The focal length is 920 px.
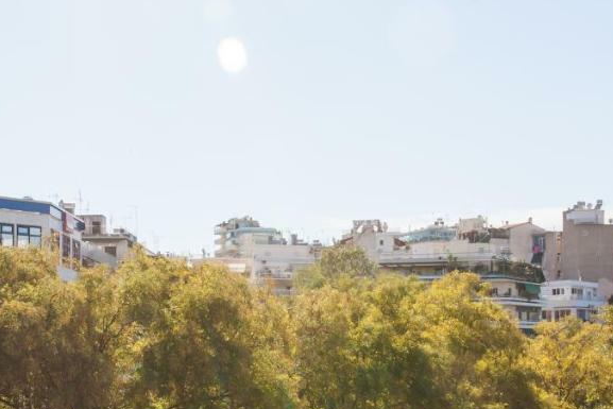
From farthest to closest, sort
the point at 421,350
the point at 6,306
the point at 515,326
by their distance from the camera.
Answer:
the point at 515,326 > the point at 421,350 > the point at 6,306

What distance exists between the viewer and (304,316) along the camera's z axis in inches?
915

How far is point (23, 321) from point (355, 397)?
32.1 ft

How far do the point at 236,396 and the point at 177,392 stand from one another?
4.07 ft

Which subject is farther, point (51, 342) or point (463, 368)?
point (463, 368)

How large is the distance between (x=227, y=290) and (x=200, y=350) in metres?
1.37

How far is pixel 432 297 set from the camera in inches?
1189

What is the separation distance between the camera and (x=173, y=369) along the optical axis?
1827 cm

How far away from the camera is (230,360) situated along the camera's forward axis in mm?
18690

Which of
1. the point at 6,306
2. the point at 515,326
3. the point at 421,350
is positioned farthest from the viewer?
the point at 515,326

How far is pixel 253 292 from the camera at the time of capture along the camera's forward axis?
68.5 feet

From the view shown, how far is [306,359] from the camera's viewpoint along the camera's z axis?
23.2m

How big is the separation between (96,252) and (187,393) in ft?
198

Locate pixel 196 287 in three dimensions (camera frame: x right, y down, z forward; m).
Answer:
(-2.23, 1.70, 18.59)

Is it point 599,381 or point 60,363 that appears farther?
point 599,381

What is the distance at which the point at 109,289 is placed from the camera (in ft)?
60.3

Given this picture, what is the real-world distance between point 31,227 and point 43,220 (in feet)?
2.98

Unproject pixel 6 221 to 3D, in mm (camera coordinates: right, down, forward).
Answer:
(-16638, 1031, 51691)

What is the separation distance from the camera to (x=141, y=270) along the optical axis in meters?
18.7

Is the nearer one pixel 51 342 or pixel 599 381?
pixel 51 342

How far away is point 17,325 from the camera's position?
16.7m

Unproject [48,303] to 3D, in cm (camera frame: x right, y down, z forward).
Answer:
(-487, 189, 1740)

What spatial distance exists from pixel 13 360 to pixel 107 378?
5.80ft
